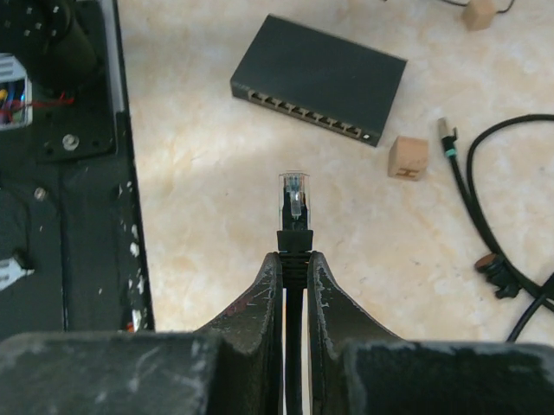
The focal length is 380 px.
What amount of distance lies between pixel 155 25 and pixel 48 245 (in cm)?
26.3

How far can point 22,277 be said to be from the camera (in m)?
0.320

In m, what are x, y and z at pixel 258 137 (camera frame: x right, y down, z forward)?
(-0.017, -0.070, 0.378)

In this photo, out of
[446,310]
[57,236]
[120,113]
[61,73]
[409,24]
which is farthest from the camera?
[409,24]

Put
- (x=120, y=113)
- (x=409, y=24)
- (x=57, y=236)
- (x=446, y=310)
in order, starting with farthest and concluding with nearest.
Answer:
(x=409, y=24) > (x=120, y=113) > (x=57, y=236) > (x=446, y=310)

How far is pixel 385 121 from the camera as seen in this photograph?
356 mm

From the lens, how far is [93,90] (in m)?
0.388

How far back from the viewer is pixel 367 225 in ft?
1.126

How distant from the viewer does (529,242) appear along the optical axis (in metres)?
0.335

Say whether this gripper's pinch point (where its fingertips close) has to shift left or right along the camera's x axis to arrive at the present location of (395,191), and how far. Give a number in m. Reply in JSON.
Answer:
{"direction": "right", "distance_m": 0.106}

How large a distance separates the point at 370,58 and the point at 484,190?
7.03 inches

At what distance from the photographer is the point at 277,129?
15.02 inches

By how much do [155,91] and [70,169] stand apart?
0.374ft

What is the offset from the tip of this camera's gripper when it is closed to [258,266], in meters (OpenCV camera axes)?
(-0.025, 0.030, 0.182)

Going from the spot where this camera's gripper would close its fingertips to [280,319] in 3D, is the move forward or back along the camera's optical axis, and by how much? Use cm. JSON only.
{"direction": "back", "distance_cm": 6.4}

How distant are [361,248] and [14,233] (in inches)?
11.78

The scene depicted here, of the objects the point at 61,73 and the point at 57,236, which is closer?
the point at 57,236

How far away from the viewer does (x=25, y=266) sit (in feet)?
1.050

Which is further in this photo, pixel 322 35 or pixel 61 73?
pixel 322 35

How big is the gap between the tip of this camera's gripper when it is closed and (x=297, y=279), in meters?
0.024

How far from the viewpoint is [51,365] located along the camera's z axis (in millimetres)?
34

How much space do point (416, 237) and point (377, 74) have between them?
6.71 inches

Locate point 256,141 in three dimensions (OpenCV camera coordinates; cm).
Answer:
(-1.9, -6.6, 37.7)

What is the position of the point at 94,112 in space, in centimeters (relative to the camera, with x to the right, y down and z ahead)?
(-17.5, -9.2, 37.8)

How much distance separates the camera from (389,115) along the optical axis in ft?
1.273

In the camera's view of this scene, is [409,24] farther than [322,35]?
Yes

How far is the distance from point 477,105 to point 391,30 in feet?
0.440
